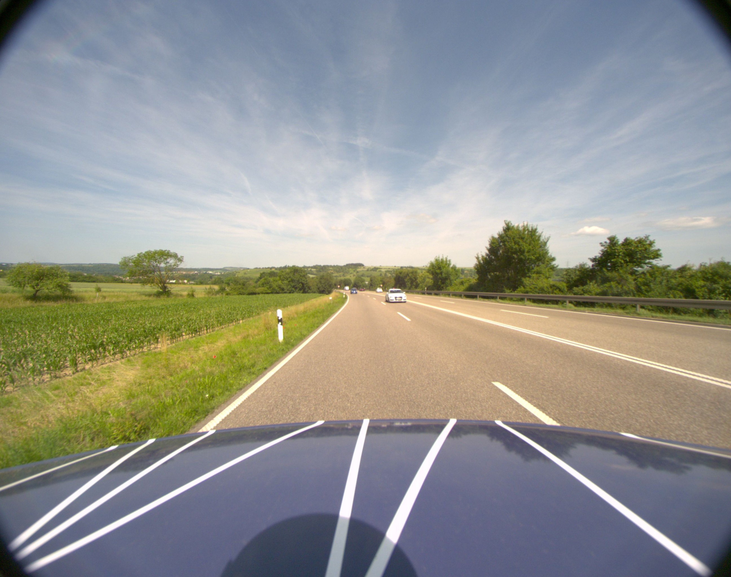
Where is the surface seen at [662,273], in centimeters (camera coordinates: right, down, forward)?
(1527, -91, 1324)

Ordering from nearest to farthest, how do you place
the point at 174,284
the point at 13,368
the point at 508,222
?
the point at 13,368 < the point at 508,222 < the point at 174,284

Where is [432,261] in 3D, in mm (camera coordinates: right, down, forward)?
(12300, -5602, 47905)

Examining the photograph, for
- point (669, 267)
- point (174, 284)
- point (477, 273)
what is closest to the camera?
point (669, 267)

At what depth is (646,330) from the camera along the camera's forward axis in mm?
8882

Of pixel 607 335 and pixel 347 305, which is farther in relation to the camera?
pixel 347 305

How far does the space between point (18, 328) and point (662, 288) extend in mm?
34992

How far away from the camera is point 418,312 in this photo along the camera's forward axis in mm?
16974

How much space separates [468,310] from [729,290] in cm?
1046

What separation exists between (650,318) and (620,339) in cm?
561

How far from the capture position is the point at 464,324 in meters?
11.0

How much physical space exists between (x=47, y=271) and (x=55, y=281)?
5.45ft

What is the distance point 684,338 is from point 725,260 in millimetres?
7349

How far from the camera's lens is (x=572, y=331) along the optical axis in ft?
29.2

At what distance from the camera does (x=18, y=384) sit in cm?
634

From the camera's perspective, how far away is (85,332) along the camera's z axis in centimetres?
1384

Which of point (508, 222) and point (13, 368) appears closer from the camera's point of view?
point (13, 368)

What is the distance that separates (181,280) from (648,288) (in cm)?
7489

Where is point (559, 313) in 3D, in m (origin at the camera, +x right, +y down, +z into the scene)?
(10.85, 1.26, 14.45)

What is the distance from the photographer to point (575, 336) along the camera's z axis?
319 inches

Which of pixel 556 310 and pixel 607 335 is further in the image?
pixel 556 310

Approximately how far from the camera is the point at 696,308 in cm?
950

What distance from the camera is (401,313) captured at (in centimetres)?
1654
